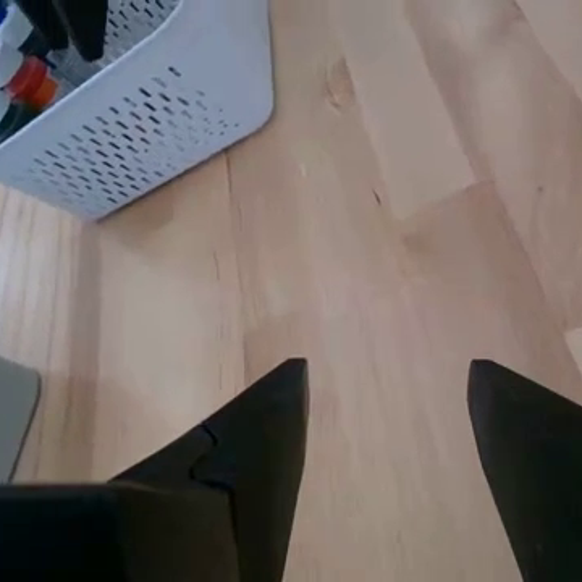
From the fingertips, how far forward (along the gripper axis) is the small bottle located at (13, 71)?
~10.7 in
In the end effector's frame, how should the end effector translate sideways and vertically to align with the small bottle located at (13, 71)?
Left: 8.9 in, up: 3.0 in
